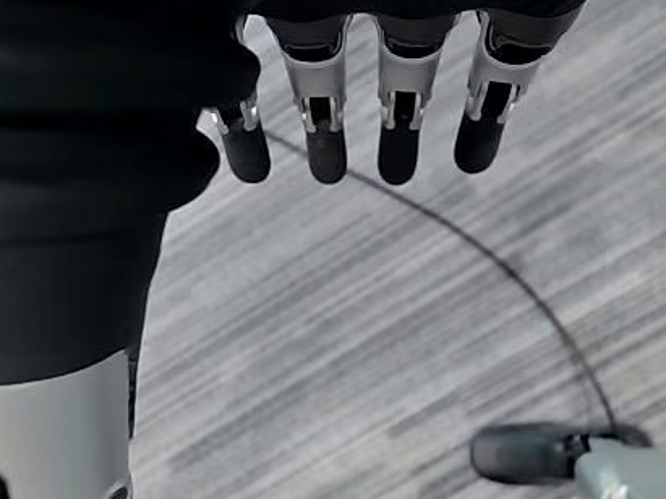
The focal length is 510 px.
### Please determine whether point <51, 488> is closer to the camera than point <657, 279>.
Yep.

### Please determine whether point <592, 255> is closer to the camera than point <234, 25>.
Nope.

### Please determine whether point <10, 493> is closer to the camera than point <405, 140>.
Yep.

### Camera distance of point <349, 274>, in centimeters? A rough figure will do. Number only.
60

